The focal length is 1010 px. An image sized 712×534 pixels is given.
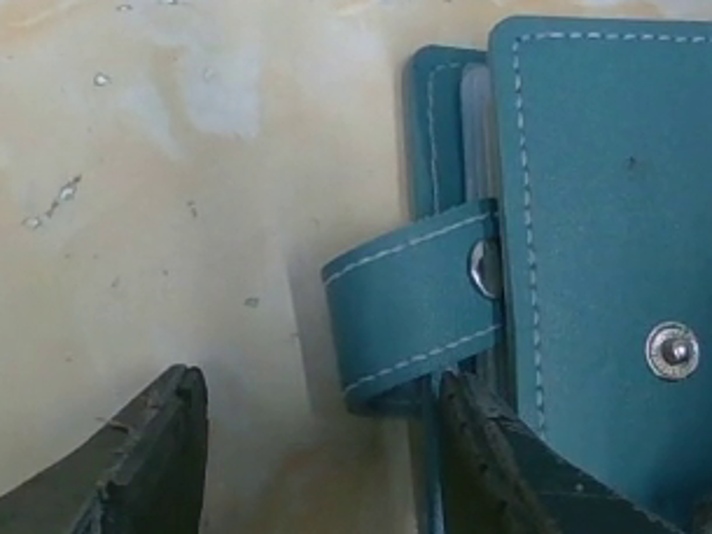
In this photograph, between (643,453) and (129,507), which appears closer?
(129,507)

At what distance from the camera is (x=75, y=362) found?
15.1 cm

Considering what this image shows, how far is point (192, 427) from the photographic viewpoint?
0.430 ft

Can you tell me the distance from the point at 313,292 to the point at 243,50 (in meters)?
0.043

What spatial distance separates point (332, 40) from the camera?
17.2 centimetres

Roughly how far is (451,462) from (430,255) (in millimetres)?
34

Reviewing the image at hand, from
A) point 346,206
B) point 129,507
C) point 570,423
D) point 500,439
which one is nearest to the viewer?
point 129,507

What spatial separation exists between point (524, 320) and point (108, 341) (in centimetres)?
6.2

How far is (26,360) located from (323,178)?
0.055 metres

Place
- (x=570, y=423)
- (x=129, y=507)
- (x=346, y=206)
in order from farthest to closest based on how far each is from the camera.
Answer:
1. (x=346, y=206)
2. (x=570, y=423)
3. (x=129, y=507)

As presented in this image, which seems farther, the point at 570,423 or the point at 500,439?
the point at 570,423

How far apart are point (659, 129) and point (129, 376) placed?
3.52 inches

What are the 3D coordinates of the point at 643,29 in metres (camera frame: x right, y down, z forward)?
(0.044, -0.037, 0.158)

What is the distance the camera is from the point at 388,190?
0.168 meters

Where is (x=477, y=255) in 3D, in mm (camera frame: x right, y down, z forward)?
(18, -2, 150)

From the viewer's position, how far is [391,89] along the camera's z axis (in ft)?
0.565

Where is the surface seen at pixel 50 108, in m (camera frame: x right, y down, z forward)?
(-0.049, -0.025, 0.158)

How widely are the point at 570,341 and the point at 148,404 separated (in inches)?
2.41

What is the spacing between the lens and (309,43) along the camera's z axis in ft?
0.561

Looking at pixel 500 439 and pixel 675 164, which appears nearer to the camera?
pixel 500 439

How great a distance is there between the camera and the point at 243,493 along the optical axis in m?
0.152

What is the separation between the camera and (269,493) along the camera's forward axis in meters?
0.153

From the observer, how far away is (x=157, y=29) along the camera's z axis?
0.543 feet
